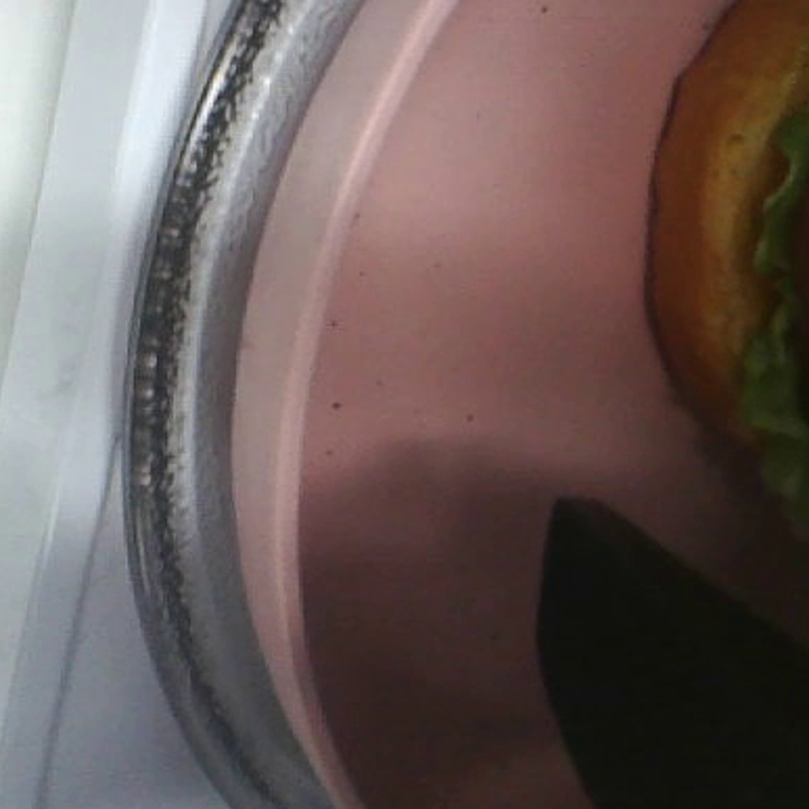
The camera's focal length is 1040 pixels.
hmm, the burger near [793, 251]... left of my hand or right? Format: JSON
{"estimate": "right"}
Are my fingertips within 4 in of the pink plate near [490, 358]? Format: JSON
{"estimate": true}
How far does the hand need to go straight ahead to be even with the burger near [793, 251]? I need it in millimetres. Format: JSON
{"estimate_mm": 52}
